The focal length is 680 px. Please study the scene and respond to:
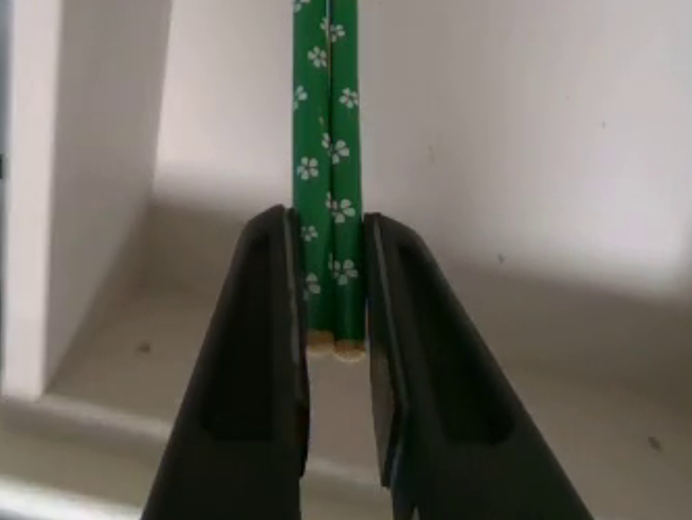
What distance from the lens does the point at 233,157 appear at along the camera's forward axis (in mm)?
376

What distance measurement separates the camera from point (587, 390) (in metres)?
0.392

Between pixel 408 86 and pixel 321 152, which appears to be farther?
pixel 408 86

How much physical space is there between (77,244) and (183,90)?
0.115 meters

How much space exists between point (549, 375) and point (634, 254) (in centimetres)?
8.2

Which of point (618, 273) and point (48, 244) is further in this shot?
point (618, 273)

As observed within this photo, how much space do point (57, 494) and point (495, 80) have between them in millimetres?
286

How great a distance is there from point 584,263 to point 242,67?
21.8cm

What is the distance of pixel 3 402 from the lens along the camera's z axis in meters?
0.277

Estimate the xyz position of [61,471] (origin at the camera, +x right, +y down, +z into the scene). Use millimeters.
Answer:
(-111, 82, 255)

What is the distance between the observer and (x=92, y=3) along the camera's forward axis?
0.823 ft

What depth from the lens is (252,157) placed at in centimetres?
37.6

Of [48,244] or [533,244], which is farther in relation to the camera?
[533,244]

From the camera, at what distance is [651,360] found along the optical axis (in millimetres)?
401

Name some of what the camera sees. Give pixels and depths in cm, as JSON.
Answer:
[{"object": "cream drawer", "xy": [553, 88], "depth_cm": 36.3}]

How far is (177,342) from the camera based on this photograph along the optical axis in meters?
0.342

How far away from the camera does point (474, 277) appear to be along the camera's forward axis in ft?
1.305

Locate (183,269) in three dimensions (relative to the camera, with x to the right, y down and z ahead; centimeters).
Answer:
(-9.5, 0.6, 39.2)
